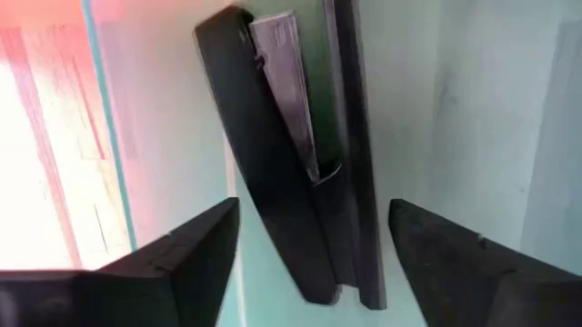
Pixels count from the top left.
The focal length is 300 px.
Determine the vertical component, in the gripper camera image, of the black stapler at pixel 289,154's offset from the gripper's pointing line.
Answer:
2.5 centimeters up
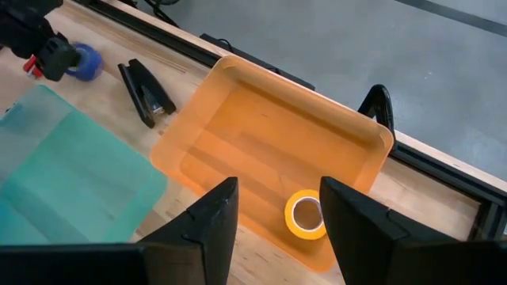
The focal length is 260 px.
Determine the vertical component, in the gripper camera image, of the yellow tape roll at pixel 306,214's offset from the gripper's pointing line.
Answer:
15.5 centimeters down
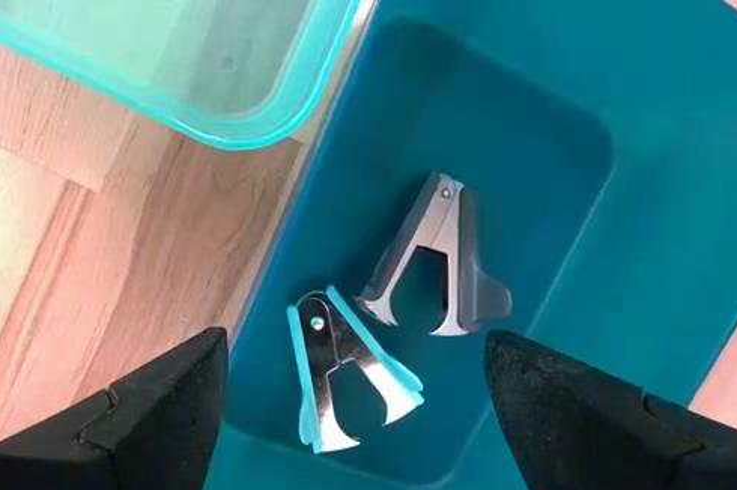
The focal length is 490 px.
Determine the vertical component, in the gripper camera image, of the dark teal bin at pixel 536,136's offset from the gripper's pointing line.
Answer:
4.2 centimeters up
